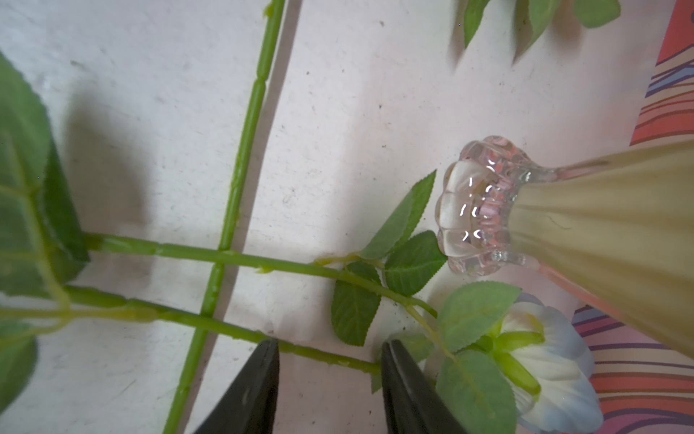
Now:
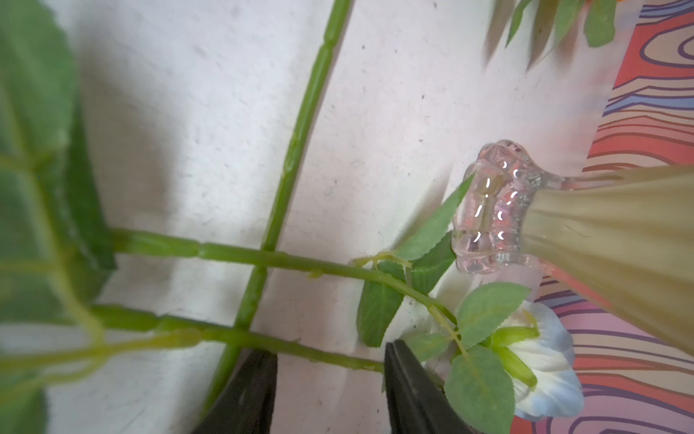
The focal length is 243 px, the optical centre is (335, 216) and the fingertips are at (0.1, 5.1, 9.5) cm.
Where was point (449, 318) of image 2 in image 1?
[434, 319]
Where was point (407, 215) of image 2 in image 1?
[376, 217]
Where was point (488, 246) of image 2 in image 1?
[479, 245]
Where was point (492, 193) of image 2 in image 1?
[477, 192]
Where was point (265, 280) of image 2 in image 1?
[229, 276]
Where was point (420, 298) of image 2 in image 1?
[396, 297]
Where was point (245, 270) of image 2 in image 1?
[208, 267]
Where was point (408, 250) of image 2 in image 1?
[372, 250]
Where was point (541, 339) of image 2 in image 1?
[548, 345]
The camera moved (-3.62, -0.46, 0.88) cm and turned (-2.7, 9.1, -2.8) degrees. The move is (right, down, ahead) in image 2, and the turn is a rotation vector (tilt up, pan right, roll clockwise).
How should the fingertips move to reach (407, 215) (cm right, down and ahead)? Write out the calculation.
In image 1: (376, 217)
Lens distortion: small
With the camera's turn undone = (376, 217) rotated by (2.7, -9.1, 2.8) degrees = (337, 207)
Disparity in x = 337 − 407 = -70 px
Pixels from centre = 337 − 335 = 2 px
Depth = (focal length × move right − pixels from centre × move ahead) ÷ disparity = (243 × (-3.62) − 2 × 0.88) ÷ (-70) = (-879.66 − 1.76) ÷ (-70) = -881.42 ÷ (-70) = 12.6 cm
Right of the camera = (x − centre x) × depth ÷ focal length = (407 − 335) × 12.6 ÷ 243 = 3.7 cm
Down from the camera = (y − centre y) × depth ÷ focal length = (215 − 216) × 12.6 ÷ 243 = -0.1 cm
Offset = (right, down, depth) − fingertips = (3.7, -0.1, 12.6) − (0.1, 5.1, 9.5) = (3.6, -5.2, 3.1) cm
Between the fingers? no
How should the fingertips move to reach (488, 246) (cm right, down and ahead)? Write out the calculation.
In image 1: (479, 245)
Lens distortion: small
With the camera's turn undone = (479, 245) rotated by (2.7, -9.1, 2.8) degrees = (429, 237)
Disparity in x = 429 − 488 = -59 px
Pixels from centre = 429 − 335 = 94 px
Depth = (focal length × move right − pixels from centre × move ahead) ÷ disparity = (243 × (-3.62) − 94 × 0.88) ÷ (-59) = (-879.66 − 82.72) ÷ (-59) = -962.38 ÷ (-59) = 16.3 cm
Right of the camera = (x − centre x) × depth ÷ focal length = (488 − 335) × 16.3 ÷ 243 = 10.3 cm
Down from the camera = (y − centre y) × depth ÷ focal length = (246 − 216) × 16.3 ÷ 243 = 2.0 cm
Offset = (right, down, depth) − fingertips = (10.3, 2.0, 16.3) − (0.1, 5.1, 9.5) = (10.2, -3.1, 6.8) cm
Between the fingers? no
